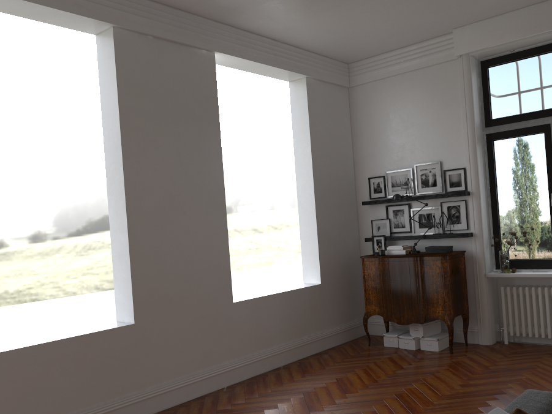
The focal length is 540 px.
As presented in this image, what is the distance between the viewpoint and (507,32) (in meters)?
6.44

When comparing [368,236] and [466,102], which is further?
[368,236]

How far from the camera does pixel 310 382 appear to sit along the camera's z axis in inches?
225

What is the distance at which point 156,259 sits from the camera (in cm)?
528

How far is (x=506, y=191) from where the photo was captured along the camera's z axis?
688 centimetres

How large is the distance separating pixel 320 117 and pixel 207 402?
4.05m

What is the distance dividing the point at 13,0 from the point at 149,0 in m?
1.35

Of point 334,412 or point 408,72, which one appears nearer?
point 334,412

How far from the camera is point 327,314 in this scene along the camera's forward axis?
7.27m

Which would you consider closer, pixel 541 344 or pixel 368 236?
pixel 541 344

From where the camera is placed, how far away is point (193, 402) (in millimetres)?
5349

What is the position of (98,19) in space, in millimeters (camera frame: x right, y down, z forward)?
(-1597, -1691, 4984)

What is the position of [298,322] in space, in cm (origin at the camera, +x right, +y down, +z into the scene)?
(28, 146, 680)

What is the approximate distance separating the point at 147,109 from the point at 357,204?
3731mm

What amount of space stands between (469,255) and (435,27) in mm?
2879

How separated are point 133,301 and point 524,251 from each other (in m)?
4.75

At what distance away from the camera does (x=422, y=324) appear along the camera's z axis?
673cm

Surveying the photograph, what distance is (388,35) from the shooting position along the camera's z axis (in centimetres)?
696

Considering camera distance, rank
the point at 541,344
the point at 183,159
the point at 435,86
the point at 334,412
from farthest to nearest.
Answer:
1. the point at 435,86
2. the point at 541,344
3. the point at 183,159
4. the point at 334,412

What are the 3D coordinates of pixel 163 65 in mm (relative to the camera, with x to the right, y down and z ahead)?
(-1135, -1420, 5541)

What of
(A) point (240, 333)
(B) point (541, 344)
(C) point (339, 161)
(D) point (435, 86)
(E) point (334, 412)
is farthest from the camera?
(C) point (339, 161)

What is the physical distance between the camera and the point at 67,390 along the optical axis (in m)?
4.49

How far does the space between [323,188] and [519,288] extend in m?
2.78
